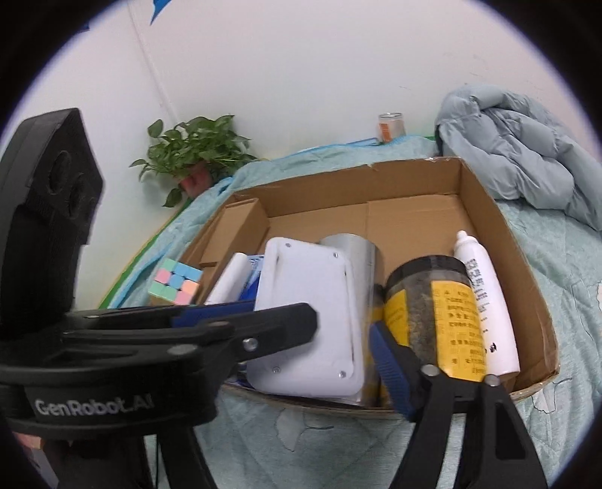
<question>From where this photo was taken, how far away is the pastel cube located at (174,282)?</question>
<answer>24.4 centimeters</answer>
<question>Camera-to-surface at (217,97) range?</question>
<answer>72.9 centimeters</answer>
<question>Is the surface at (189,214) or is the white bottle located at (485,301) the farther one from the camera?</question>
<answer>The surface at (189,214)</answer>
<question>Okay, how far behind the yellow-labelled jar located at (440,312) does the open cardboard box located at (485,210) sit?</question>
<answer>9.3 centimeters</answer>
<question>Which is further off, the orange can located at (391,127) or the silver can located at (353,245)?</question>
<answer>The orange can</answer>
